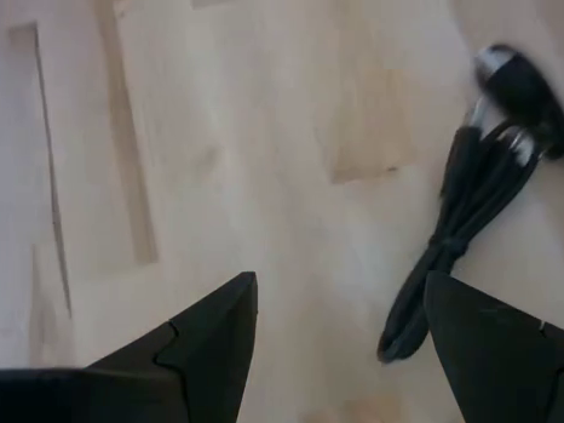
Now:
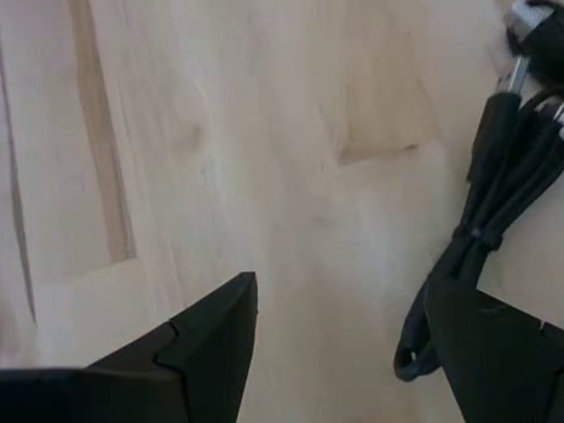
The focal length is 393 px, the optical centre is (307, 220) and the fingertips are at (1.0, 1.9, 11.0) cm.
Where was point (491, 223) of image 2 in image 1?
[459, 234]
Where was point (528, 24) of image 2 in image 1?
[491, 67]
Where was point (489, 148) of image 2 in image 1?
[458, 170]
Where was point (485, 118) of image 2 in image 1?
[455, 145]
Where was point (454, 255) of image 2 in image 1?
[429, 259]
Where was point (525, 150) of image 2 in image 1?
[487, 174]
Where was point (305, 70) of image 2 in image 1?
[303, 101]
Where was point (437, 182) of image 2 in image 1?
[414, 199]
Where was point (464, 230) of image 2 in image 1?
[438, 238]
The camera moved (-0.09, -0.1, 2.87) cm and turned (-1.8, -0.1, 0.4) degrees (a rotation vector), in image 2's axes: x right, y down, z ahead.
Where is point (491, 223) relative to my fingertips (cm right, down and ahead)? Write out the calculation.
Match in image 1: (459, 234)
Lens distortion: small
Corrected for the turn = (459, 234) rotated by (1.8, 0.1, -0.4) degrees = (460, 221)
Shift in x = 460 - 491 = -31 px
Pixels from centre = 460 - 307 = 153 px
Depth = (focal length * move right - pixels from centre * move ahead) / shift = (393 * (-0.09) - 153 * 2.87) / (-31) = (-35.37 - 439.11) / (-31) = -474.48 / (-31) = 15.3 cm
Right of the camera = (x - centre x) * depth / focal length = (491 - 307) * 15.3 / 393 = 7.2 cm
Down from the camera = (y - centre y) * depth / focal length = (223 - 220) * 15.3 / 393 = 0.1 cm
From the fingertips = (right, down, depth) - fingertips = (7.2, 0.1, 15.3) - (1.0, 1.9, 11.0) = (6.2, -1.8, 4.3) cm
Would the fingertips close on that exact spot? no
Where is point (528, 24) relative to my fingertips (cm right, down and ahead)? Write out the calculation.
Match in image 1: (491, 67)
Lens distortion: small
Corrected for the turn = (491, 67) rotated by (1.8, 0.1, -0.4) degrees = (493, 51)
Shift in x = 493 - 528 = -35 px
Pixels from centre = 493 - 307 = 186 px
Depth = (focal length * move right - pixels from centre * move ahead) / shift = (393 * (-0.09) - 186 * 2.87) / (-35) = (-35.37 - 533.82) / (-35) = -569.19 / (-35) = 16.3 cm
Right of the camera ≈ 9.3 cm
Down from the camera ≈ -8.2 cm
From the fingertips = (right, down, depth) - fingertips = (9.3, -8.2, 16.3) - (1.0, 1.9, 11.0) = (8.3, -10.1, 5.3) cm
Would the fingertips close on that exact spot? no
